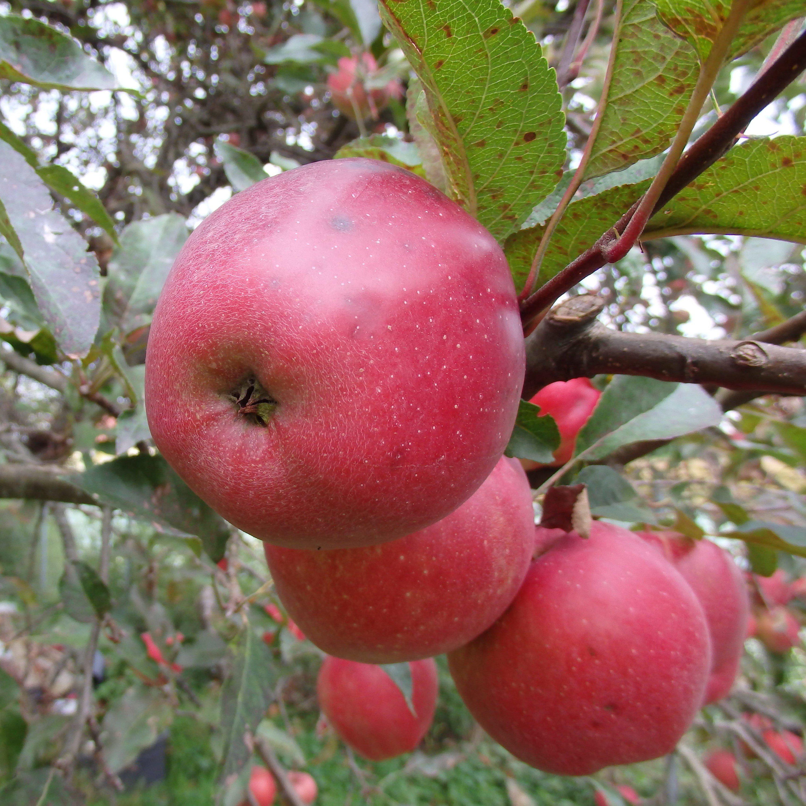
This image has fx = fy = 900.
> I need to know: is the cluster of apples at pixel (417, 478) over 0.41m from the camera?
No
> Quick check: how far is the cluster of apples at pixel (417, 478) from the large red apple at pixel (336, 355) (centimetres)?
Roughly 2.9cm
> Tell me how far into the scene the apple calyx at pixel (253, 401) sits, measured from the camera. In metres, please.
Roughly 0.177m
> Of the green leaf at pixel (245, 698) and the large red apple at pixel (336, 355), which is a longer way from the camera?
The green leaf
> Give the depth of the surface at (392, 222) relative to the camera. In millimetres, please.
Roughly 181mm
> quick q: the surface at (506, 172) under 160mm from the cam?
No
